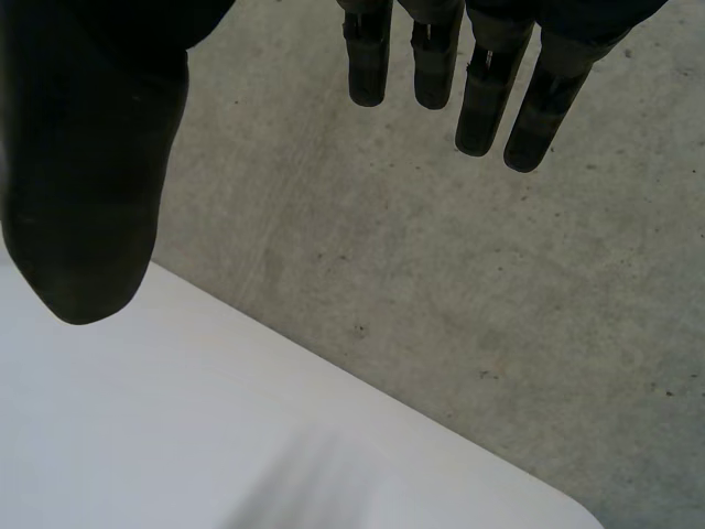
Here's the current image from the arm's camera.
<question>Tell me the distance between the camera and the spot at pixel (215,170).</question>
<answer>72.9 cm</answer>
<question>How much distance lies between the spot at pixel (646,470) and the spot at pixel (616,270), point to point?</question>
<answer>29.5 cm</answer>
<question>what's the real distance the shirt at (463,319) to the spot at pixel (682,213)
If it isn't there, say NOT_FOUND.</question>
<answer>NOT_FOUND</answer>
